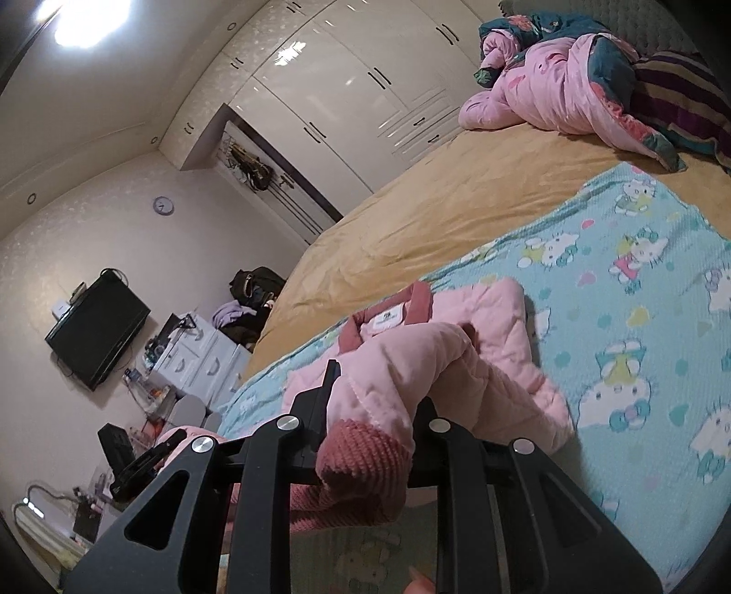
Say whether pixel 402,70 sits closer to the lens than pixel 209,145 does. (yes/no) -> yes
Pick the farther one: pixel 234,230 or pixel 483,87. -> pixel 234,230
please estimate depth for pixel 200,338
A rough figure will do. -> approx. 1.6 m
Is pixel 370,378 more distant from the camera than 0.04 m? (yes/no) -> yes
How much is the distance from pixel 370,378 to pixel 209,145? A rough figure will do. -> approx. 3.6 m
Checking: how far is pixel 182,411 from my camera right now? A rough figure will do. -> approx. 1.2 m
